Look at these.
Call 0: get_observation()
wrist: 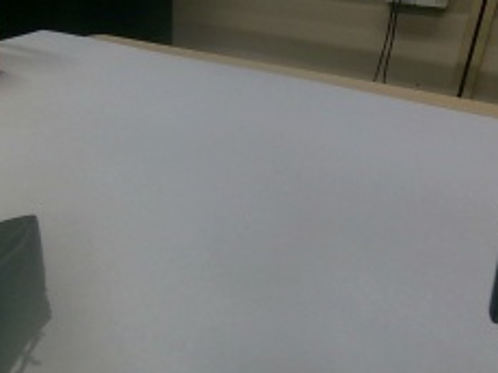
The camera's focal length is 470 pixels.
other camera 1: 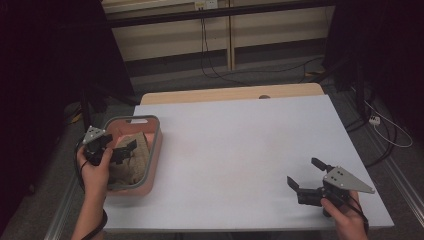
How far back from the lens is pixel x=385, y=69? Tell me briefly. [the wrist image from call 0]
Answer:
Approximately 150.1 cm.
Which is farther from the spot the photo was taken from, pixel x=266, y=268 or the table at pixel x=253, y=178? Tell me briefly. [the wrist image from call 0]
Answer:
Farther: the table at pixel x=253, y=178
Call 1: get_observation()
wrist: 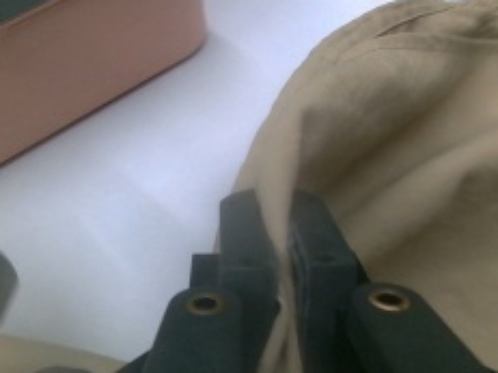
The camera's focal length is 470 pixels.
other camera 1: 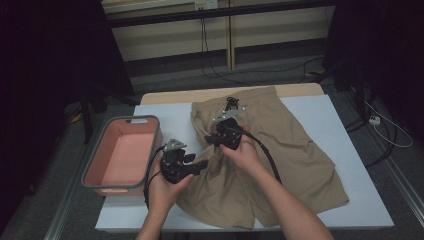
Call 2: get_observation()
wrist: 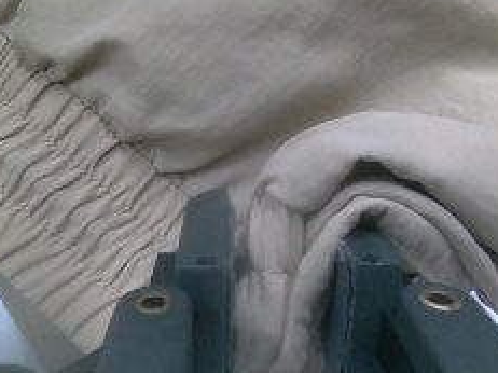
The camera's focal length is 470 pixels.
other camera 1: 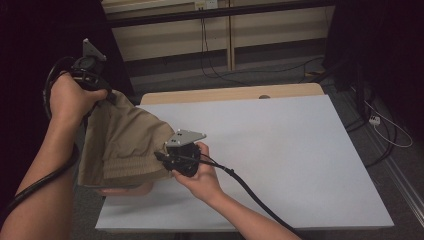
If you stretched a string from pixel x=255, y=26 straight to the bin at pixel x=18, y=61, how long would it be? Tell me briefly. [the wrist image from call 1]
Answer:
14.9 cm or so.
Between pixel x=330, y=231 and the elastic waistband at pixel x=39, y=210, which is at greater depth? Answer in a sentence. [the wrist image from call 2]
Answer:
It's the elastic waistband at pixel x=39, y=210.
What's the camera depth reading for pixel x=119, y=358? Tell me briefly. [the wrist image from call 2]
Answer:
About 5.8 cm from the camera.
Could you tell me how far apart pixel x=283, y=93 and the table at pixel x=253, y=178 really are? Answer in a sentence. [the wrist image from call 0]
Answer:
I'd say 17.1 cm.
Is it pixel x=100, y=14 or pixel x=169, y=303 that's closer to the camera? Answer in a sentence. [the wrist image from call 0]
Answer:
Pixel x=169, y=303 sits closer.
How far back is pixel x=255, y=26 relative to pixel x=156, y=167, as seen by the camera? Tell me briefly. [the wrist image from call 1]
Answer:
Something like 6.5 cm.
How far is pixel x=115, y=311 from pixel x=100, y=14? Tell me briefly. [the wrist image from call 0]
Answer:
115.6 cm or so.
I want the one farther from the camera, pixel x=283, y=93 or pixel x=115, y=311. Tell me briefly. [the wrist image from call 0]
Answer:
Pixel x=283, y=93, by depth.
